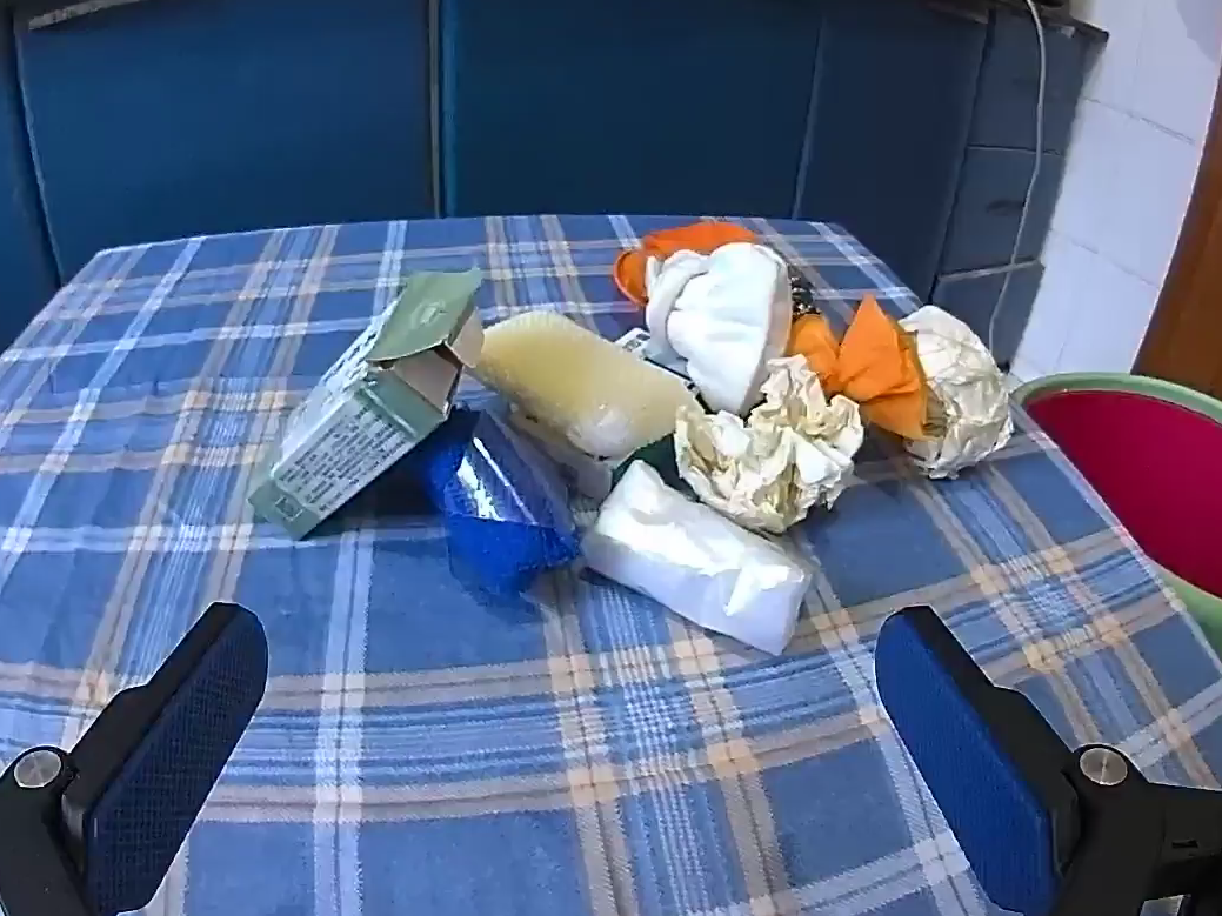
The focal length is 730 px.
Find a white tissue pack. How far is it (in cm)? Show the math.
Pixel: (655, 542)
Opposite edges: (672, 610), (728, 519)
Apparent size = √((728 − 672)² + (610 − 519)²) = 107 px
Actual size ≈ 3.2 cm
Distance = focal length × actual size ÷ apparent size = 730 × 3.2 ÷ 107 = 21.8 cm
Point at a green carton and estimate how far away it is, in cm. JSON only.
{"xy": [388, 388], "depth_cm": 20.3}
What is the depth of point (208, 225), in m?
0.586
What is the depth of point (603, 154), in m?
0.732
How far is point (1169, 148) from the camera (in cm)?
94.8
